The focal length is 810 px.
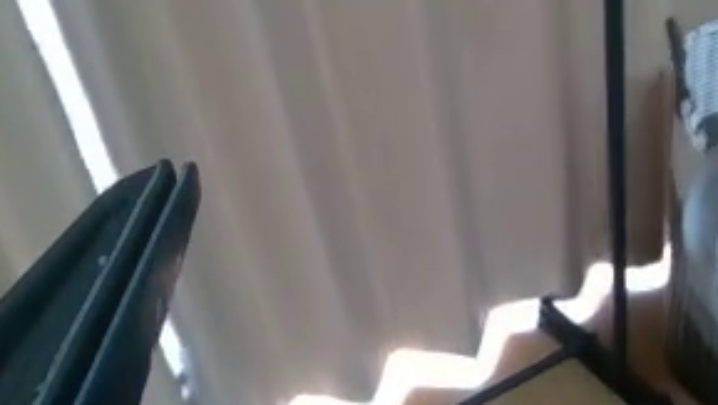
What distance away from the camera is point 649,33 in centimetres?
115.9

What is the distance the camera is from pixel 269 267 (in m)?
1.106

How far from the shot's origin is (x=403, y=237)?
116.8 cm

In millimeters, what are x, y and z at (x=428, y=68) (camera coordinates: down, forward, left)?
(-170, 1031, -92)

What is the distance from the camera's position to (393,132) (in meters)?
1.077

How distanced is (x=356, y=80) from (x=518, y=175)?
30.9 cm

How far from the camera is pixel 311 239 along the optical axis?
42.69 inches

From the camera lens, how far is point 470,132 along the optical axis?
1.130 meters

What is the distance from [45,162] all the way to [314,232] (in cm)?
33.7

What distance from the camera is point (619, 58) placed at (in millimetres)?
925

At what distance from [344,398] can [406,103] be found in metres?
0.468

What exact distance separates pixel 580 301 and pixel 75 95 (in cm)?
86.1

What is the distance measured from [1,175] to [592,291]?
36.18 inches

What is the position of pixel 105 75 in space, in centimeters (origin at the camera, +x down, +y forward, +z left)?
(-13.3, 88.2, 26.0)

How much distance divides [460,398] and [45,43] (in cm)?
75.6

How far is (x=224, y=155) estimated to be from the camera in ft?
3.315

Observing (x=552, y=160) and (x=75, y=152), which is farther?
(x=552, y=160)

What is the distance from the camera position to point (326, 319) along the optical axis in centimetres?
115.9

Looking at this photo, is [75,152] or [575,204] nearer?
[75,152]

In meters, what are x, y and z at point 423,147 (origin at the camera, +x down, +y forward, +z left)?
(-0.073, 1.087, -0.091)
